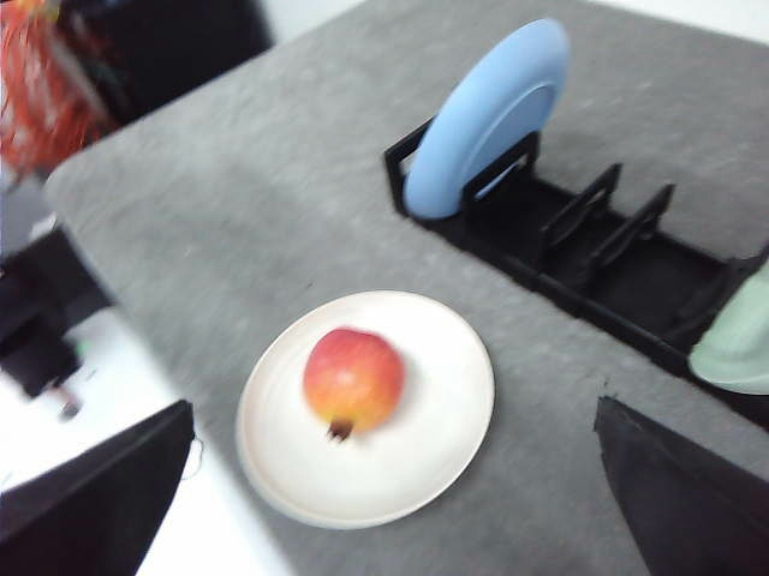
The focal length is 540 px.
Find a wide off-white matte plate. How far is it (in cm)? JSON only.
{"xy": [445, 433], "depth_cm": 41.6}
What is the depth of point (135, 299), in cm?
57.7
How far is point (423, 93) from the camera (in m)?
0.744
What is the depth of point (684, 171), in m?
0.561
